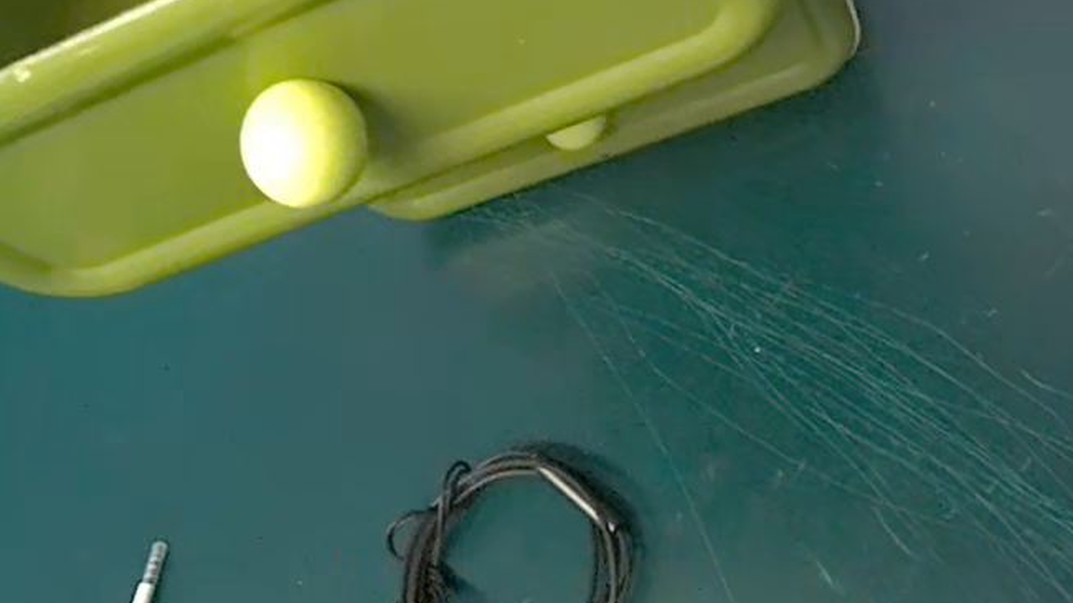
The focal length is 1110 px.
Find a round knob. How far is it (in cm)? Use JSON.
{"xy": [301, 129], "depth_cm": 21.4}
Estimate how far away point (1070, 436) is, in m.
0.310
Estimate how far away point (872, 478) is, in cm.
32.6
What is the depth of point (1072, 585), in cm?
29.0
